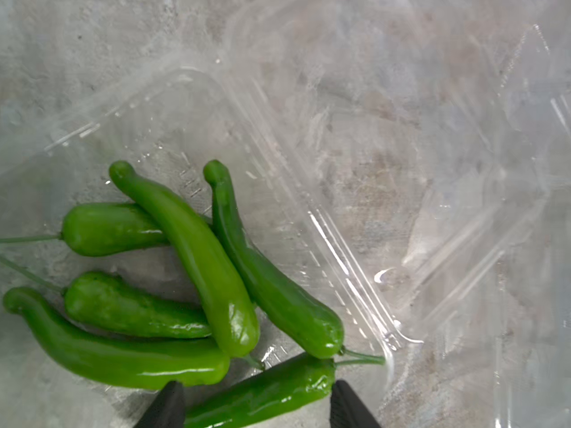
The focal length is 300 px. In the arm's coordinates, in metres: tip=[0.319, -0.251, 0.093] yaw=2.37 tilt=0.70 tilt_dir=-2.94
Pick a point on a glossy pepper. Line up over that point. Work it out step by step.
Glossy pepper: at (224, 297)
Going straight down, the gripper lands at: (216, 349)
Gap right in the picture ≈ 0.001 m
Gap up in the picture ≈ 0.023 m
Picture right, in the arm's axes = (cos(yaw), sin(yaw)) = (cos(2.37), sin(2.37)) = (-0.717, 0.697)
Picture up, in the arm's axes = (-sin(yaw), cos(yaw)) = (-0.697, -0.717)
Move = gap right × picture right + gap up × picture up = 0.001 × (-0.717, 0.697) + 0.023 × (-0.697, -0.717) = (-0.017, -0.016) m
New position = tip + move = (0.319, -0.251) + (-0.017, -0.016) = (0.302, -0.267) m
Length of the move = √((-0.017)² + (-0.016)²) = 0.023 m
Lined up before moving (within 0.02 m)? 0.023 ≥ 0.02, so no
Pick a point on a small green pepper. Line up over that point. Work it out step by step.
Small green pepper: at (108, 305)
Going straight down, the gripper lands at: (216, 349)
Gap right in the picture ≈ -0.044 m
Gap up in the picture ≈ 0.021 m
Picture right, in the arm's axes = (cos(yaw), sin(yaw)) = (cos(2.37), sin(2.37)) = (-0.717, 0.697)
Picture up, in the arm's axes = (-sin(yaw), cos(yaw)) = (-0.697, -0.717)
Move = gap right × picture right + gap up × picture up = -0.044 × (-0.717, 0.697) + 0.021 × (-0.697, -0.717) = (0.017, -0.046) m
New position = tip + move = (0.319, -0.251) + (0.017, -0.046) = (0.336, -0.297) m
Length of the move = √(0.017² + (-0.046)²) = 0.049 m
Lined up before moving (within 0.02 m)? 0.049 ≥ 0.02, so no
